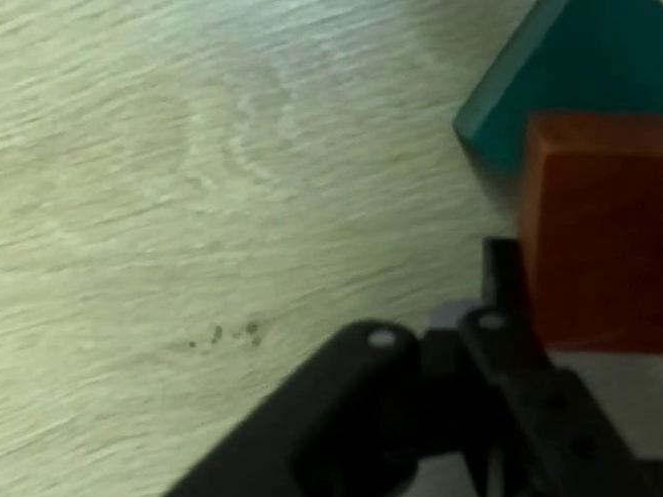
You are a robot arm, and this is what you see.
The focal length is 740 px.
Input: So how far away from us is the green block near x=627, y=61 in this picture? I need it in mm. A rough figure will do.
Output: approximately 159 mm
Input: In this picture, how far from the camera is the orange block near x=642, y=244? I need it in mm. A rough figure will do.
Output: approximately 129 mm
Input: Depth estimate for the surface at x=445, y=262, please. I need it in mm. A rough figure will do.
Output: approximately 226 mm
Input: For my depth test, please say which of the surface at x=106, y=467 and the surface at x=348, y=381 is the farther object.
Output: the surface at x=106, y=467
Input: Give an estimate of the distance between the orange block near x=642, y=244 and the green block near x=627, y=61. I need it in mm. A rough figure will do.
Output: approximately 52 mm
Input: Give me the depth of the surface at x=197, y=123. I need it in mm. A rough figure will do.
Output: approximately 221 mm
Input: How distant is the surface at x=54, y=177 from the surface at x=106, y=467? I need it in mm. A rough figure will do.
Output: approximately 91 mm
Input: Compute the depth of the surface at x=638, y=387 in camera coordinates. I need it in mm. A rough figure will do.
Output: approximately 236 mm
